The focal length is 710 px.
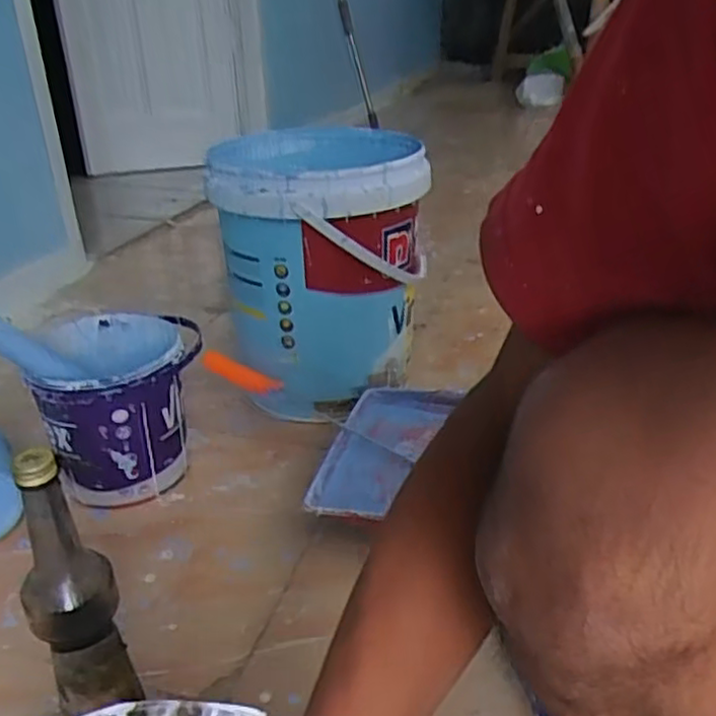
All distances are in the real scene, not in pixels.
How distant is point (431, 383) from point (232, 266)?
367 mm

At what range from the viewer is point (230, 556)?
80.0 cm

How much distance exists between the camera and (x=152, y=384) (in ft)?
2.753

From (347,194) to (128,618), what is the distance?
53.9cm

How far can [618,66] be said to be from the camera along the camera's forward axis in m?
0.237

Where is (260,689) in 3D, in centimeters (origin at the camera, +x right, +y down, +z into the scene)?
(-8.9, 30.3, 64.7)

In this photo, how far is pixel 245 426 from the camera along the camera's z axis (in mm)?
1081

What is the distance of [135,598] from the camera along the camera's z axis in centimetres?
74.6

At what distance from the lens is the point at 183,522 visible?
864 millimetres

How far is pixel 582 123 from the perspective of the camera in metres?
0.255

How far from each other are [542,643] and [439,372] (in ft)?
3.100

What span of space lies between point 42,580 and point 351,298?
0.543 m

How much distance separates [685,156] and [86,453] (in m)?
0.777

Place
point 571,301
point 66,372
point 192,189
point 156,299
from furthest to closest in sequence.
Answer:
1. point 192,189
2. point 156,299
3. point 66,372
4. point 571,301

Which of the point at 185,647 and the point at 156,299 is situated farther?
the point at 156,299

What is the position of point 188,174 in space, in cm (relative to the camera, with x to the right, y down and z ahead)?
(-60.2, -64.8, 250.5)

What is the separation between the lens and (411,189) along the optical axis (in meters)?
0.927

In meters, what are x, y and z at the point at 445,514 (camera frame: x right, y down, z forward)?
(0.048, 0.085, 0.384)

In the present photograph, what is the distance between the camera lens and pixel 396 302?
3.263 ft

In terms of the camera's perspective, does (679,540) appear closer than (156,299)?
Yes

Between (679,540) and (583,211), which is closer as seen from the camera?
(679,540)

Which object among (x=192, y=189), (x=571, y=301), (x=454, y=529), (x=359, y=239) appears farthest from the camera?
(x=192, y=189)

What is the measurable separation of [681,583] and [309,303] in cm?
77.6
